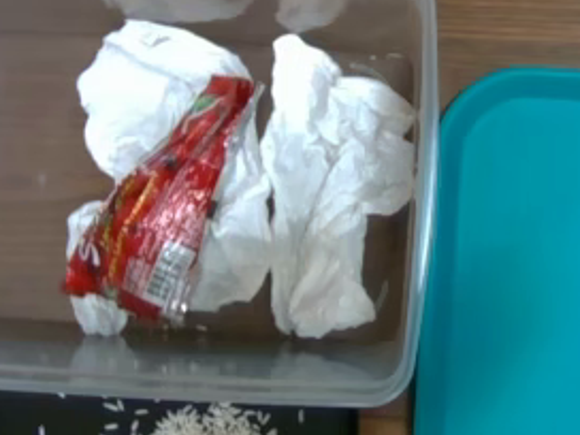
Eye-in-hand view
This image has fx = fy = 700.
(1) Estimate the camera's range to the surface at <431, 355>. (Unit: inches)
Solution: Estimated at 14.4 inches.
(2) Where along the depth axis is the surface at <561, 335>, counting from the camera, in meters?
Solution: Roughly 0.353 meters from the viewpoint.
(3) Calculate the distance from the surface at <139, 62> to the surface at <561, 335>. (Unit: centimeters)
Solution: It comes to 26.6 centimeters.
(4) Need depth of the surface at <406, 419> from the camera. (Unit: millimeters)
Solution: That's 374 millimeters.
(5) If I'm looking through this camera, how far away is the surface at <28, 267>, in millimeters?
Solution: 428 millimeters, roughly.
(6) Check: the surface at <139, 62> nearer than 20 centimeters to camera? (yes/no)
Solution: No.
